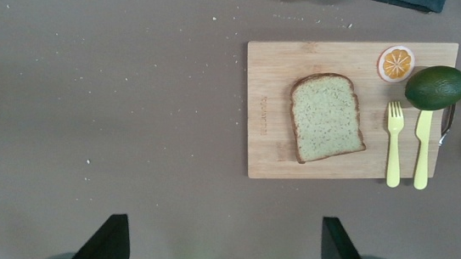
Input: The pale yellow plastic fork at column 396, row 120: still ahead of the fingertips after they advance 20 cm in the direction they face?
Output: Yes.
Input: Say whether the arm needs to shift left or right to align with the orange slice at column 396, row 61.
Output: Right.
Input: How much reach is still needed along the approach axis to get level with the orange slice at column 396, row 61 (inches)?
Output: 14 in.
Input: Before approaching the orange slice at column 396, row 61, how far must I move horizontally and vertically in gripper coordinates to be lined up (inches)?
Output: 10 in right, then 3 in up.
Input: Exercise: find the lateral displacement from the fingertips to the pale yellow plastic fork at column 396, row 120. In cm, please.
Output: 25 cm right.
